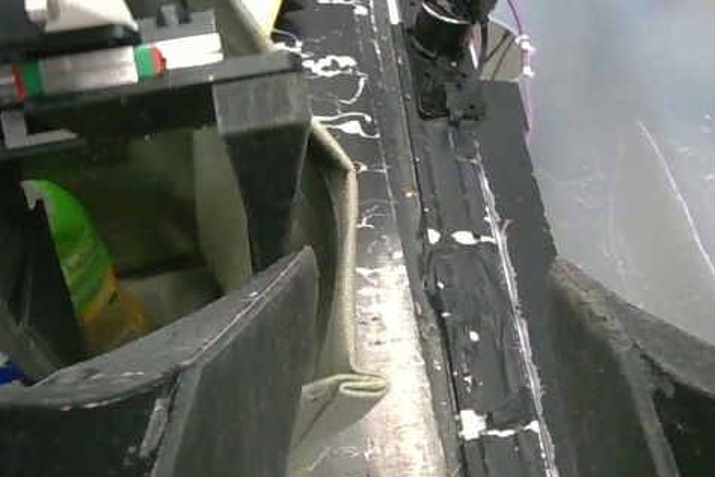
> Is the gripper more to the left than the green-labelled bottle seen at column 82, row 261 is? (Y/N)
N.
